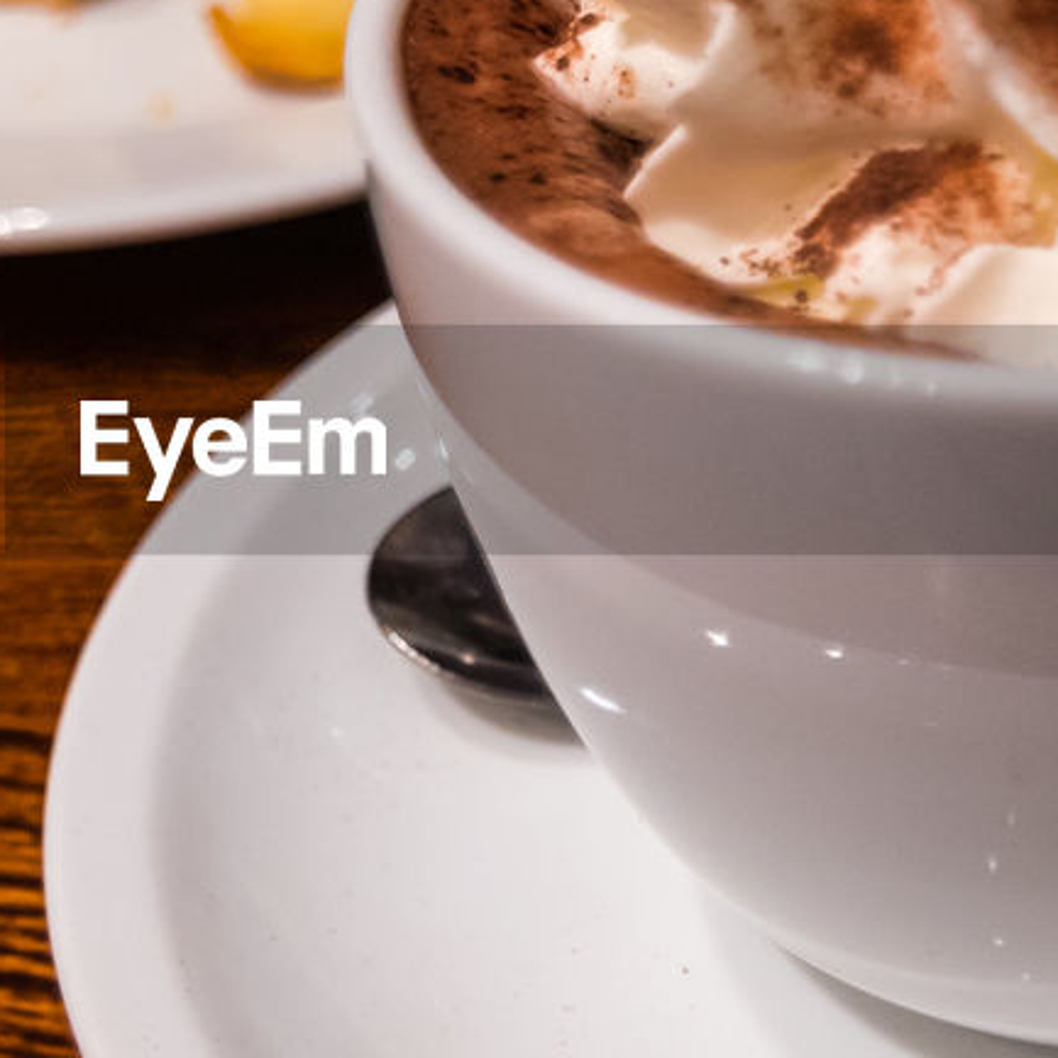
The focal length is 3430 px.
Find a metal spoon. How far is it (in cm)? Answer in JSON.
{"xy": [448, 602], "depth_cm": 25.3}
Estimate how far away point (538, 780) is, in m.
0.244
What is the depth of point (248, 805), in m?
0.238
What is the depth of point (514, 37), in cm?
22.9
